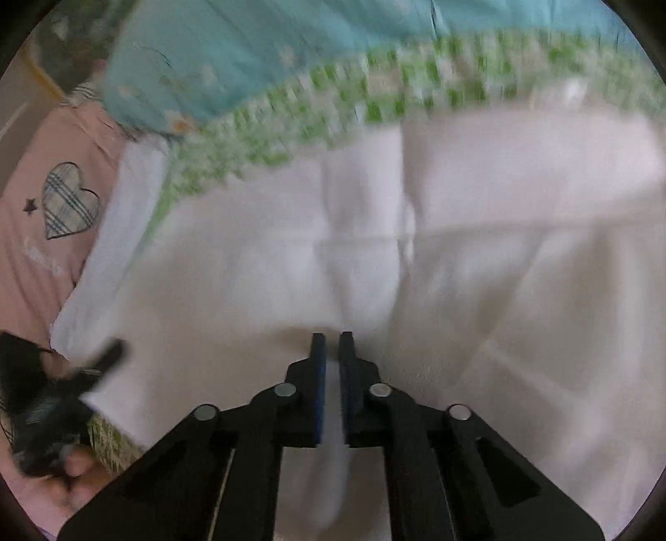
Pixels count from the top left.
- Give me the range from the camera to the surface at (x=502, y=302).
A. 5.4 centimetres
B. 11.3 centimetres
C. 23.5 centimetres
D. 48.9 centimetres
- B
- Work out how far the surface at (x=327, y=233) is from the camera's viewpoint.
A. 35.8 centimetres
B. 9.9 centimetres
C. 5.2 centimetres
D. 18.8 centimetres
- D
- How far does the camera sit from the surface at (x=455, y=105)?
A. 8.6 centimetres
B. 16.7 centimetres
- B
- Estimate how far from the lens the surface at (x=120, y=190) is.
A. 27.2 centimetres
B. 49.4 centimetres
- B
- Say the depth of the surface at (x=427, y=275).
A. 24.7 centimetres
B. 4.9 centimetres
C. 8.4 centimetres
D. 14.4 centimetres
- D
